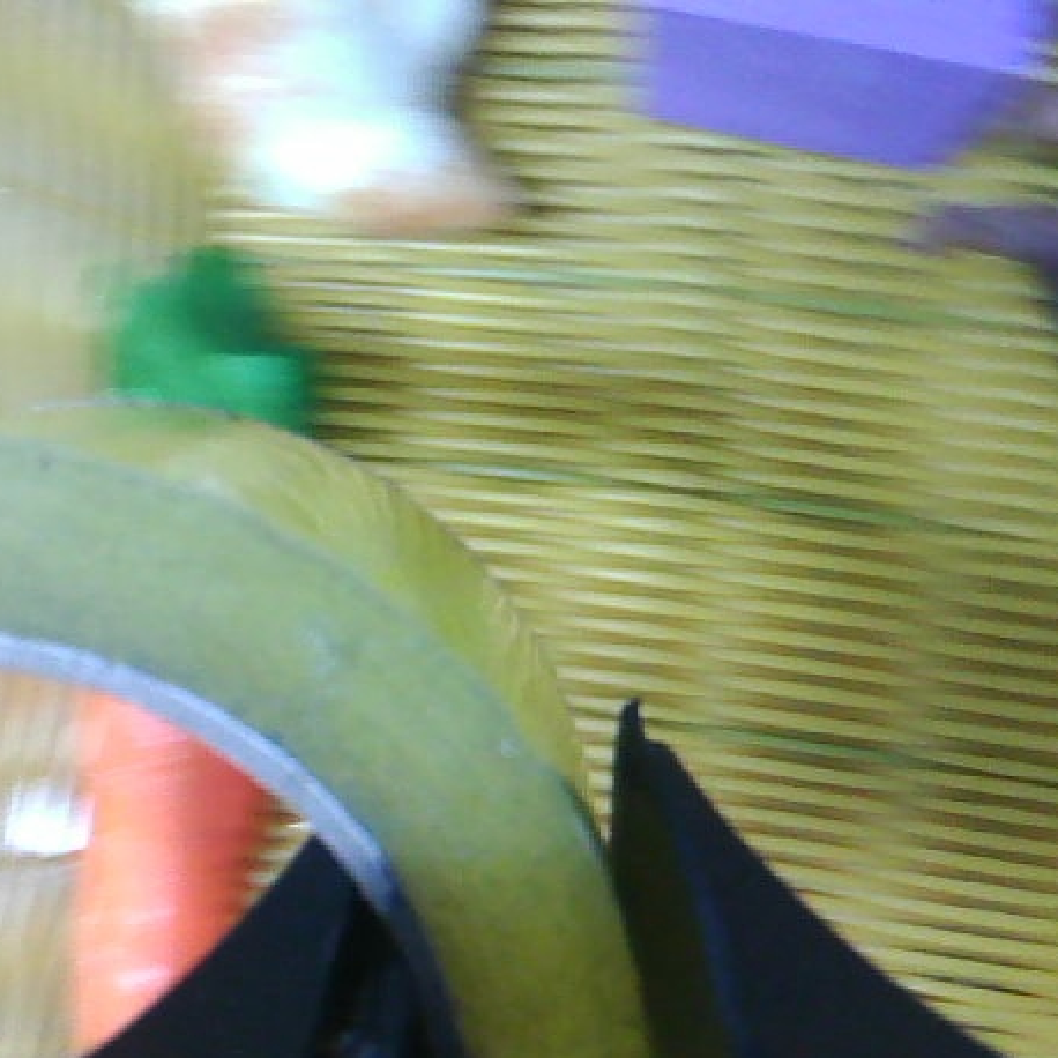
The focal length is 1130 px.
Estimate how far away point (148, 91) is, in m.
0.231
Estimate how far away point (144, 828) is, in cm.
22.0
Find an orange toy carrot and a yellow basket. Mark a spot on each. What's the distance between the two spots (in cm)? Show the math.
Orange toy carrot: pixel (181, 821), depth ≈ 22.0 cm
Yellow basket: pixel (775, 460), depth ≈ 24.2 cm
Gap across the image ≈ 13.9 cm
Depth gap = 24.2 - 22.0 = 2.2 cm
Total distance = √(gap across the image² + depth gap²) = √(13.9² + 2.2²) = 14.1 cm
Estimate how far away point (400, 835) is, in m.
0.083
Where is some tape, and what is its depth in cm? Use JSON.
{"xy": [190, 564], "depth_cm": 8.2}
